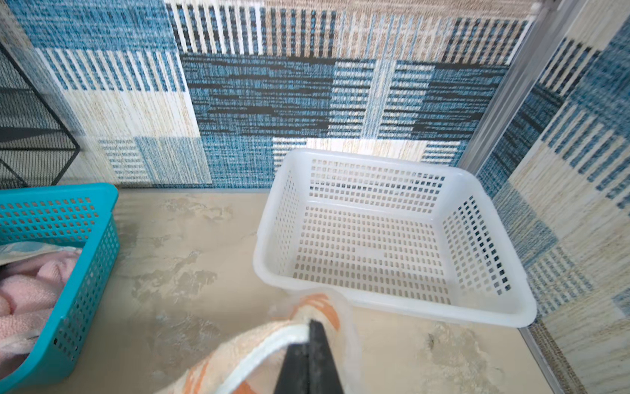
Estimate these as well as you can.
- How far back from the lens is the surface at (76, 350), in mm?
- 313 mm from the camera.
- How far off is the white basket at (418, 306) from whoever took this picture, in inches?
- I'd say 11.7 in.
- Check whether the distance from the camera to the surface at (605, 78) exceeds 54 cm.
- no
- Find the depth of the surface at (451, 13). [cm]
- Roughly 38.5 cm from the viewpoint.
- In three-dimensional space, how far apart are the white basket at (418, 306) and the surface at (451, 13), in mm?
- It comes to 396 mm.
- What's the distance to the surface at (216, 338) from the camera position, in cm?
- 35.1 cm.
